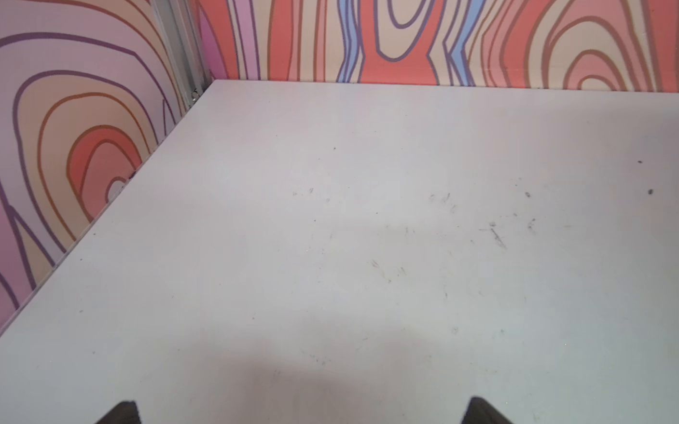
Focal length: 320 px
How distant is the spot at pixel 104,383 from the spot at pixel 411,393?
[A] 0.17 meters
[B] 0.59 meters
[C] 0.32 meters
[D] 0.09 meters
A
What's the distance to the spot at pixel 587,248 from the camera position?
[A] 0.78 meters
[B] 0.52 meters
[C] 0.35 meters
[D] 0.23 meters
D
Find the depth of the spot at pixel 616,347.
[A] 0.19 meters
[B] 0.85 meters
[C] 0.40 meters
A
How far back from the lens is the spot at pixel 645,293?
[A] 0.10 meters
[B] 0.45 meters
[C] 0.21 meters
C
